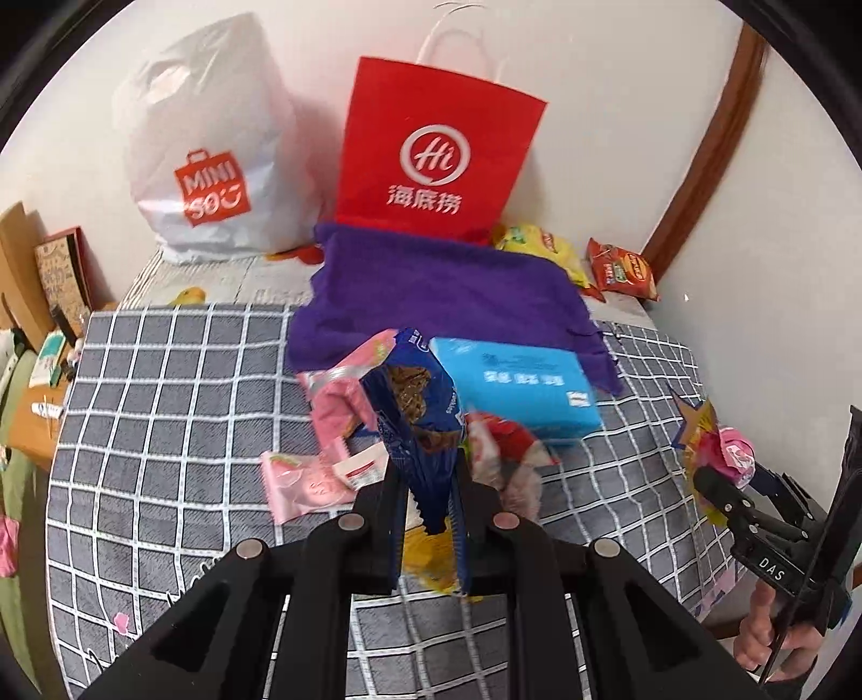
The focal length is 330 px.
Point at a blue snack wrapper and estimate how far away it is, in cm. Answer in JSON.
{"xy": [411, 392], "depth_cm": 9.8}
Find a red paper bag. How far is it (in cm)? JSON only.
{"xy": [435, 144], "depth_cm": 33.4}
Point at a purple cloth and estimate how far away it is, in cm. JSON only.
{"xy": [378, 280], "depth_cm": 39.8}
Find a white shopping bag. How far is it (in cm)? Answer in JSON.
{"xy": [220, 181], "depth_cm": 28.1}
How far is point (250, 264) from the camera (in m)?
0.376
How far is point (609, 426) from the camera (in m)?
0.347
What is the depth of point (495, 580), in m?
0.062
